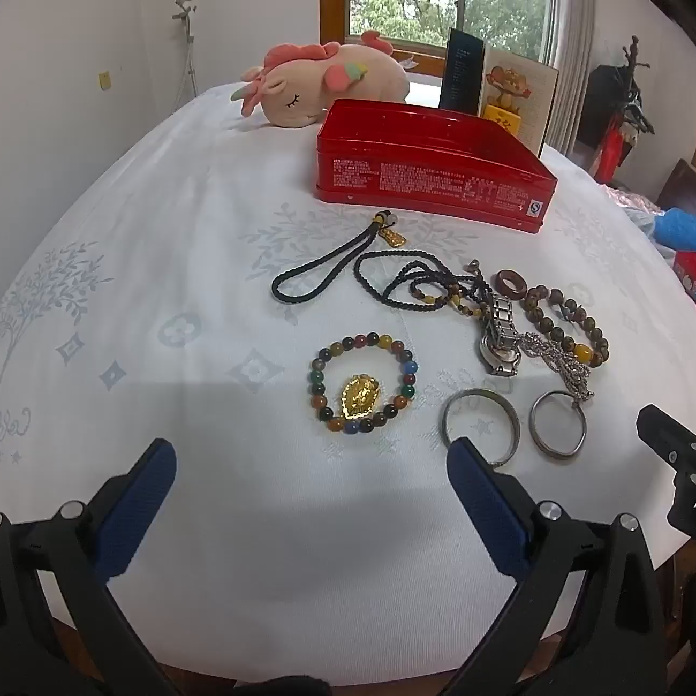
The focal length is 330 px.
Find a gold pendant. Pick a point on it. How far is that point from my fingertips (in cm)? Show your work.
Where the fingertips would meet: at (310, 437), depth ≈ 13.1 cm
Gold pendant: at (362, 390), depth ≈ 17.9 cm
Ahead = object depth - fingertip depth = 17.9 - 13.1 = 4.8 cm
Right of the fingertips ≈ 2.8 cm
Down from the fingertips ≈ -1.4 cm
Straight-line distance = sqrt(ahead^2 + right^2 + down^2) = sqrt(4.8^2 + 2.8^2 + (-1.4)^2) = 5.7 cm
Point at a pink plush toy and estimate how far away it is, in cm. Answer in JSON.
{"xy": [299, 81], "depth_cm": 38.2}
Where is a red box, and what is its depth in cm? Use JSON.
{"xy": [383, 153], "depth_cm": 25.0}
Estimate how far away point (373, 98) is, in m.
0.437
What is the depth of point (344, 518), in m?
0.143
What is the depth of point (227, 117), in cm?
55.2
